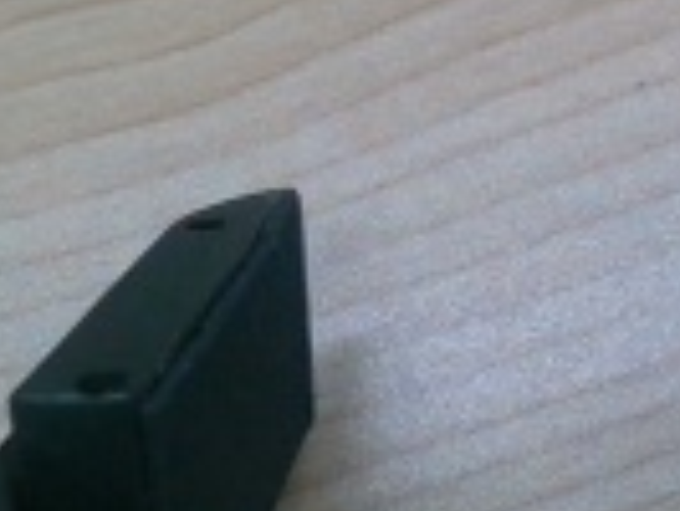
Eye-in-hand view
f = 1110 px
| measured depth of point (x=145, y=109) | 129 mm. |
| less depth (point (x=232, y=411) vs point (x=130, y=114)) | Point (x=232, y=411). |
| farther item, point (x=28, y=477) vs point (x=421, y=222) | Point (x=421, y=222). |
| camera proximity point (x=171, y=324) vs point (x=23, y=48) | Point (x=171, y=324). |
